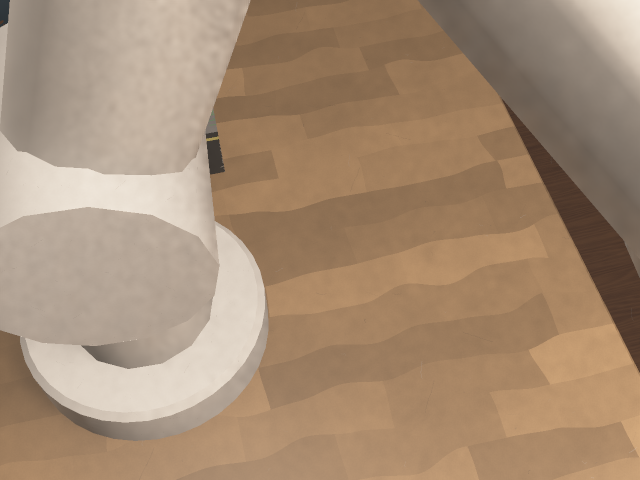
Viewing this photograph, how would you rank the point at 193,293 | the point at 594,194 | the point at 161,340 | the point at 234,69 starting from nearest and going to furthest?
the point at 594,194 < the point at 193,293 < the point at 161,340 < the point at 234,69

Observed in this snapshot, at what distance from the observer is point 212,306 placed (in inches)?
19.06

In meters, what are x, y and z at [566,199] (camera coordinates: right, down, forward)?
(0.483, -0.079, 1.655)

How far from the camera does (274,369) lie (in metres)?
0.50

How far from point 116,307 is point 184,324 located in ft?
0.26

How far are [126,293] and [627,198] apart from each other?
0.793 ft

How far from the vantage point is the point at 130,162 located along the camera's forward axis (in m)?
0.33

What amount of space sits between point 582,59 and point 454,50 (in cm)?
49.1

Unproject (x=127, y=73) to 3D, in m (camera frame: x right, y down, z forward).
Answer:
(-0.065, -0.056, 0.286)

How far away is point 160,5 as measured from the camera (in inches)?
10.49

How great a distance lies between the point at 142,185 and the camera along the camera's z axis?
0.33m

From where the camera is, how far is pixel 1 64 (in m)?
0.37

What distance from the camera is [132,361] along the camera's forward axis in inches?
17.99

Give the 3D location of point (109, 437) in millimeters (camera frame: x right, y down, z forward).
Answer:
(-118, 111, 474)

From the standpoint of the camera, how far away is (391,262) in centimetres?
53.9

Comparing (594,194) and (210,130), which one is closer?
(594,194)

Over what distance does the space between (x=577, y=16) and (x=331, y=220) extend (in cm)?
39.7

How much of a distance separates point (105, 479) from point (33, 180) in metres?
0.21

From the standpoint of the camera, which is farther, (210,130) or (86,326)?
(210,130)

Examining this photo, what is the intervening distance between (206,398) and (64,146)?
18.8 centimetres

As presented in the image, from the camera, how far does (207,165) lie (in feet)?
1.28

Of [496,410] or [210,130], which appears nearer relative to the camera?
[496,410]

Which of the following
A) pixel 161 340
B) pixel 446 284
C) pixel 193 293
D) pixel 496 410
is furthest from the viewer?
pixel 446 284
